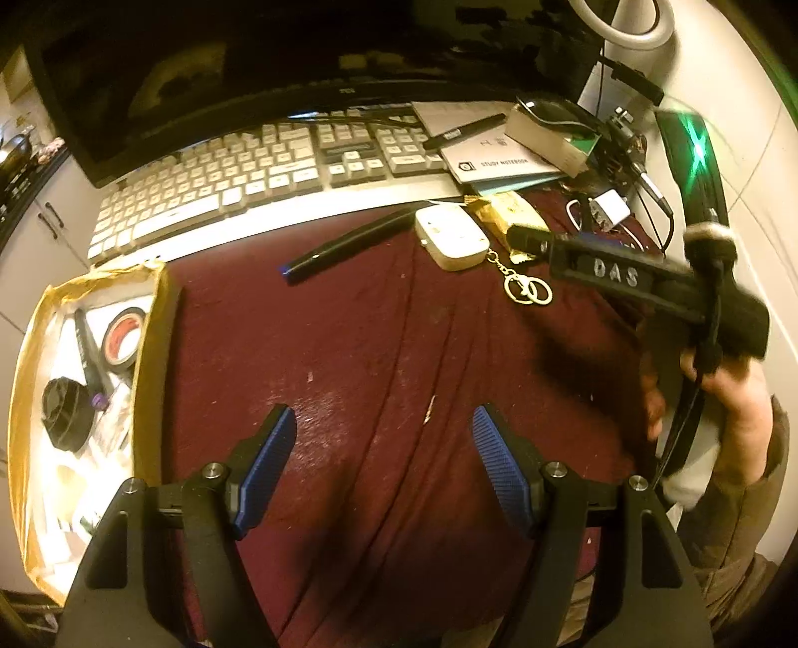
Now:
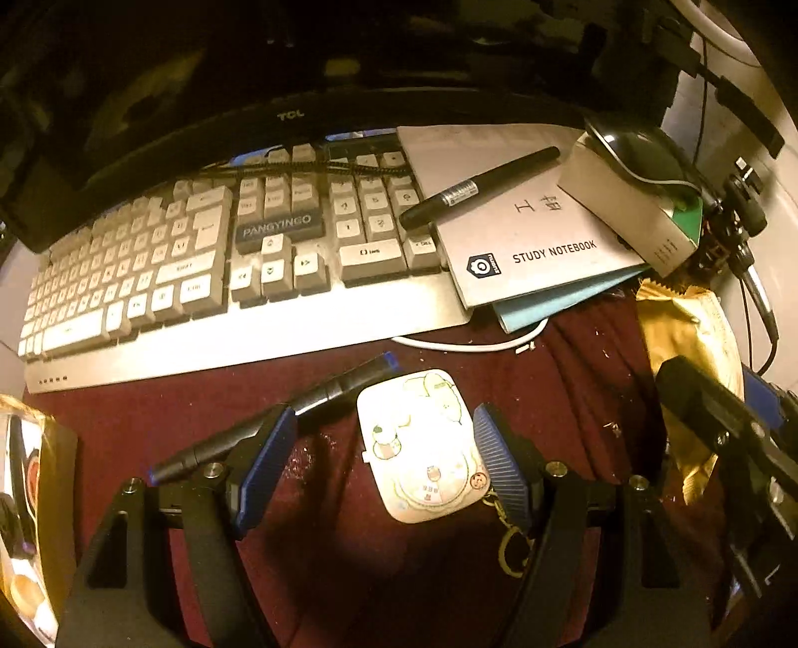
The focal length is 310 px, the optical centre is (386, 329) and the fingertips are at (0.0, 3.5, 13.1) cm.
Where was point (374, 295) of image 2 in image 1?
[410, 181]
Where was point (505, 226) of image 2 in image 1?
[477, 150]
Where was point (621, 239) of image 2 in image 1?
[544, 159]
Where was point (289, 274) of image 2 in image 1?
[367, 167]
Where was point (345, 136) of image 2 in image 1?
[376, 107]
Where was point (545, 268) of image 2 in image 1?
[499, 169]
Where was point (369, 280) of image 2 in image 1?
[407, 174]
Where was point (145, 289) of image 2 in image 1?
[260, 178]
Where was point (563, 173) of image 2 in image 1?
[507, 126]
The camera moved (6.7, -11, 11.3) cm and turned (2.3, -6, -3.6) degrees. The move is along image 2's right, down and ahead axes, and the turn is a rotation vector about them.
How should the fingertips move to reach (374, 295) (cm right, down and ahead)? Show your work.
Same point in image 1: (410, 181)
Lens distortion: too large to triangulate
Depth ≈ 16.1 cm
Right of the camera = (x − centre x) × depth ÷ focal length = (374 − 386) × 16.1 ÷ 310 = -0.6 cm
Down from the camera = (y − centre y) × depth ÷ focal length = (295 − 329) × 16.1 ÷ 310 = -1.8 cm
Offset = (right, down, depth) − fingertips = (-0.6, -1.8, 16.1) − (0.0, 3.5, 13.1) = (-0.6, -5.3, 3.0) cm
Between the fingers? no
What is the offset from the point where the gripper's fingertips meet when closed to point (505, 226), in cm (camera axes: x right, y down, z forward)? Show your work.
Same point in image 1: (477, 150)
Lens distortion: too large to triangulate
Depth ≈ 15.3 cm
Right of the camera ≈ 6.5 cm
Down from the camera ≈ -5.6 cm
Offset = (right, down, depth) − fingertips = (6.5, -5.6, 15.3) − (0.0, 3.5, 13.1) = (6.5, -9.1, 2.2) cm
Between the fingers? no
